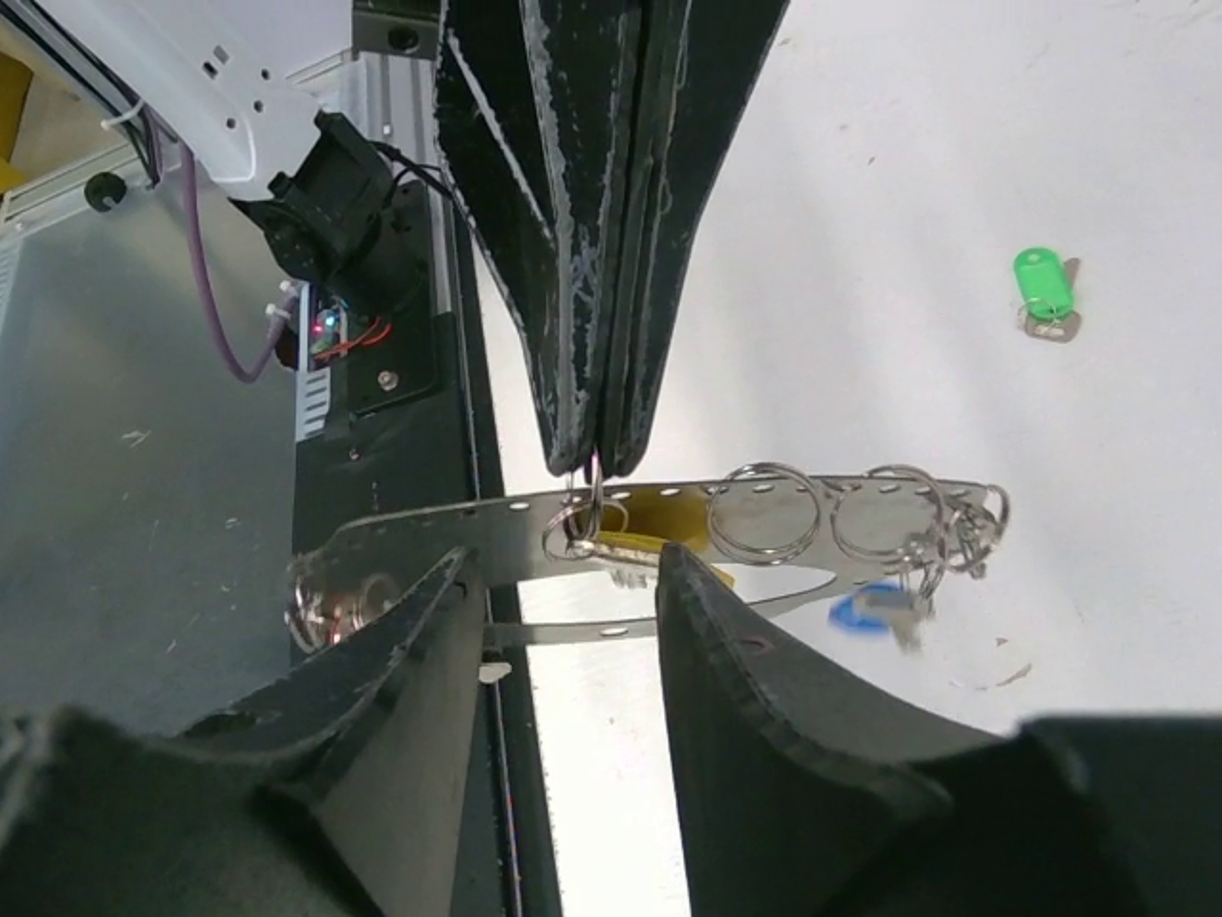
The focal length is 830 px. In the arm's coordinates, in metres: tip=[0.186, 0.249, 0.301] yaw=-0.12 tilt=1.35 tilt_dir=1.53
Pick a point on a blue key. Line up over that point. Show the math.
Blue key: at (869, 612)
Going straight down, the gripper lands at: (778, 755)
Error right in the picture ≈ 0.053 m
Error up in the picture ≈ 0.065 m
Picture right, in the arm's axes = (cos(yaw), sin(yaw)) = (cos(-0.12), sin(-0.12)) = (0.993, -0.120)
Picture up, in the arm's axes = (-sin(yaw), cos(yaw)) = (0.120, 0.993)
Move = error right · picture right + error up · picture up = 0.053 · (0.993, -0.120) + 0.065 · (0.120, 0.993) = (0.060, 0.058) m
Goal = tip + move = (0.186, 0.249) + (0.060, 0.058) = (0.246, 0.307) m
Length of the move = √(0.060² + 0.058²) = 0.083 m
Lined up already (within 0.02 m)? 0.083 ≥ 0.02, so no
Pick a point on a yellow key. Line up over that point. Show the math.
Yellow key: at (636, 545)
Going straight down, the gripper lands at: (778, 755)
Error right in the picture ≈ 0.010 m (measured in the arm's xy plane; from this camera angle, the point appears left of the landing spot)
Error up in the picture ≈ 0.006 m
Picture right, in the arm's axes = (cos(yaw), sin(yaw)) = (cos(-0.12), sin(-0.12)) = (0.993, -0.120)
Picture up, in the arm's axes = (-sin(yaw), cos(yaw)) = (0.120, 0.993)
Move = error right · picture right + error up · picture up = 0.010 · (0.993, -0.120) + 0.006 · (0.120, 0.993) = (0.011, 0.005) m
Goal = tip + move = (0.186, 0.249) + (0.011, 0.005) = (0.197, 0.254) m
Length of the move = √(0.011² + 0.005²) = 0.012 m
Lined up already (within 0.02 m)? 0.012 < 0.02, so yes
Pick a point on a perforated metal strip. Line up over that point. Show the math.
Perforated metal strip: at (529, 526)
Going straight down, the gripper lands at: (778, 755)
Error right in the picture ≈ -0.010 m
Error up in the picture ≈ 0.012 m
Picture right, in the arm's axes = (cos(yaw), sin(yaw)) = (cos(-0.12), sin(-0.12)) = (0.993, -0.120)
Picture up, in the arm's axes = (-sin(yaw), cos(yaw)) = (0.120, 0.993)
Move = error right · picture right + error up · picture up = -0.010 · (0.993, -0.120) + 0.012 · (0.120, 0.993) = (-0.008, 0.013) m
Goal = tip + move = (0.186, 0.249) + (-0.008, 0.013) = (0.178, 0.262) m
Length of the move = √((-0.008)² + 0.013²) = 0.015 m
Lined up already (within 0.02 m)? 0.015 < 0.02, so yes
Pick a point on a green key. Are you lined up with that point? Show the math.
Green key: at (1043, 287)
Going straight down, the gripper lands at: (778, 755)
Error right in the picture ≈ 0.166 m
Error up in the picture ≈ 0.227 m
Picture right, in the arm's axes = (cos(yaw), sin(yaw)) = (cos(-0.12), sin(-0.12)) = (0.993, -0.120)
Picture up, in the arm's axes = (-sin(yaw), cos(yaw)) = (0.120, 0.993)
Move = error right · picture right + error up · picture up = 0.166 · (0.993, -0.120) + 0.227 · (0.120, 0.993) = (0.192, 0.205) m
Goal = tip + move = (0.186, 0.249) + (0.192, 0.205) = (0.378, 0.454) m
Length of the move = √(0.192² + 0.205²) = 0.281 m
Lined up (within 0.02 m)? 0.281 ≥ 0.02, so no
